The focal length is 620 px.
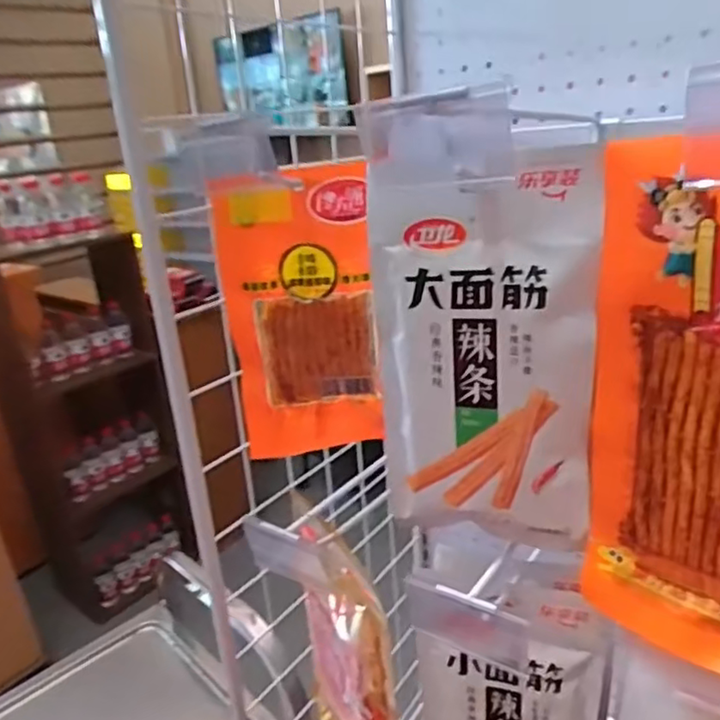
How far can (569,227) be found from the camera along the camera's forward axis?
328mm

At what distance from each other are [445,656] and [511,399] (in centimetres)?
21.7

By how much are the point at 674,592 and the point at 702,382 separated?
12.0 cm

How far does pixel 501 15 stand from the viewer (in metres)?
0.557

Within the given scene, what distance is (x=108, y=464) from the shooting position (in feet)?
6.707

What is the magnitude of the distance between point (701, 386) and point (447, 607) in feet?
0.756

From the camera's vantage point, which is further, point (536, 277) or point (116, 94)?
point (116, 94)

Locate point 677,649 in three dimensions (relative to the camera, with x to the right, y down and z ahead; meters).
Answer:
(0.171, 0.156, 0.337)

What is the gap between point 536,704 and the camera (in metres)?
0.432

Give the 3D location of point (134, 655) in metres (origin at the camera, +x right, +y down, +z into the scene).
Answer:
(-0.364, 0.477, 1.008)

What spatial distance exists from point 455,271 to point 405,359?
0.205 ft

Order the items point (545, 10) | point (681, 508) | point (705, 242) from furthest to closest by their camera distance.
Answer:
point (545, 10), point (681, 508), point (705, 242)

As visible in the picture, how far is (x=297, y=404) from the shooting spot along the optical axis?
18.89 inches

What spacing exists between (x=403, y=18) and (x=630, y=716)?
609 mm

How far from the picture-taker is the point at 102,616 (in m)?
2.023

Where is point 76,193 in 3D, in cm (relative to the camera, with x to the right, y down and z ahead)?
(-83.9, -49.3, 184.9)

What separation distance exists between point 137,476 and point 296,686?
1.594m

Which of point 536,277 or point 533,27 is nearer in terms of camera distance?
point 536,277

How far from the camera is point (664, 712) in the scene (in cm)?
36.4

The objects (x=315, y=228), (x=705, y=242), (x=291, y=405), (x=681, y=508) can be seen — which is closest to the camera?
(x=705, y=242)

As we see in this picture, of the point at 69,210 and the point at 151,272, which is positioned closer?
the point at 151,272

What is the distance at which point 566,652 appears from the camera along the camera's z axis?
1.372 ft

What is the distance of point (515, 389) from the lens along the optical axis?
1.157ft
